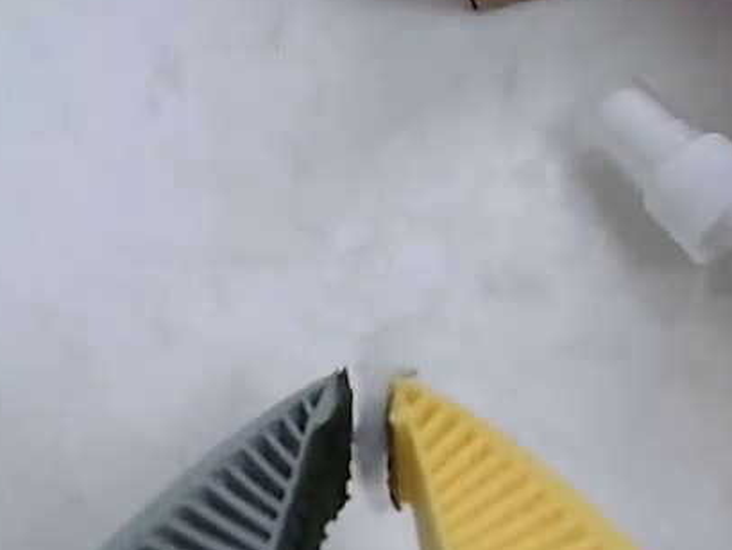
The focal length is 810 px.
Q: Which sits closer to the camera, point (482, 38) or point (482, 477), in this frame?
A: Point (482, 477)
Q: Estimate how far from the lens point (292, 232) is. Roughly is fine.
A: ~21 centimetres
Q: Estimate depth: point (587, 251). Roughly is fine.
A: ~19 centimetres
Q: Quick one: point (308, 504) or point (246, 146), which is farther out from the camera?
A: Point (246, 146)
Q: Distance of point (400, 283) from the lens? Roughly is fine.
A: ~20 centimetres
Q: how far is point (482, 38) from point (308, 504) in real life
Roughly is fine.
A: ~16 centimetres
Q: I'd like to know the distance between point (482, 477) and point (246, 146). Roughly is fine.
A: ~14 centimetres
